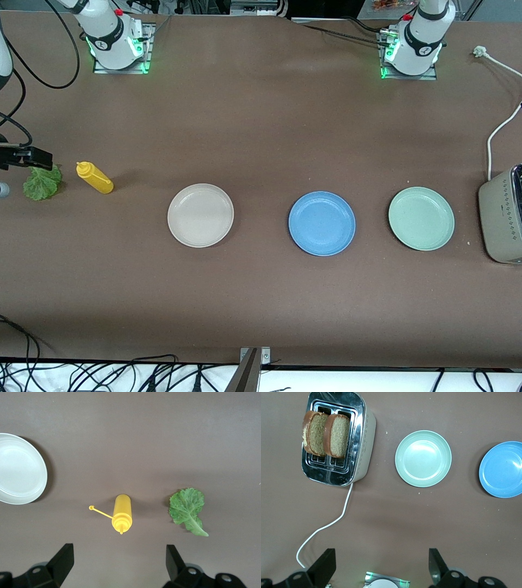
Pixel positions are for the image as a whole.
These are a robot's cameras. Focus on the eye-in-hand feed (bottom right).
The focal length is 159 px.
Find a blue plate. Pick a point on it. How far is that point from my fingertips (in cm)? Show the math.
Where the fingertips would meet: pixel (383, 551), depth ≈ 16.4 cm
Blue plate: pixel (502, 470), depth ≈ 56.2 cm
Forward = object depth - fingertip depth = 56.2 - 16.4 = 39.8 cm
Right of the fingertips ≈ 40.6 cm
Down from the fingertips ≈ -13.9 cm
Total distance = sqrt(forward^2 + right^2 + down^2) = sqrt(39.8^2 + 40.6^2 + (-13.9)^2) = 58.5 cm
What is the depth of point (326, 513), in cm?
64.3
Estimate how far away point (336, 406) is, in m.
0.39
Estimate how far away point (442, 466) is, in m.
0.57
